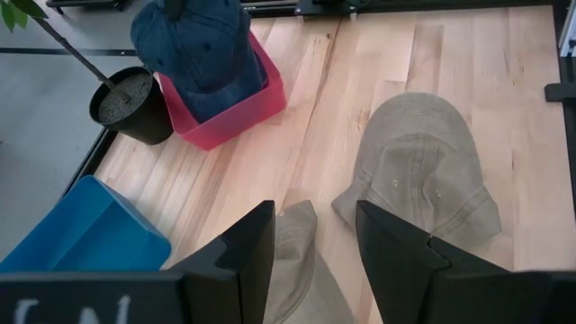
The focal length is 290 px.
| Euclidean distance to the bin at (229, 125) from fingertips | 38.5 cm |
| Euclidean distance to the mid-table tan hat at (295, 256) from fingertips | 22.5 cm |
